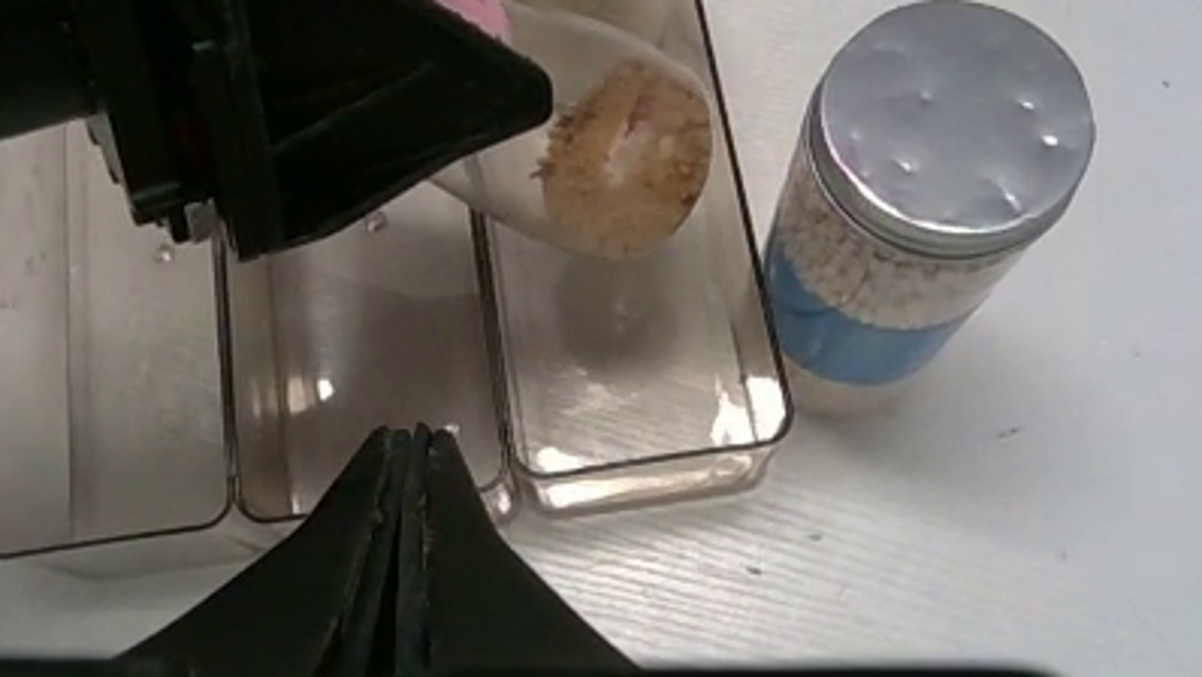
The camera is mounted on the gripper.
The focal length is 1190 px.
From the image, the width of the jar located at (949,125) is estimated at 5.7cm.
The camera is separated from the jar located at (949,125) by 25.0cm.
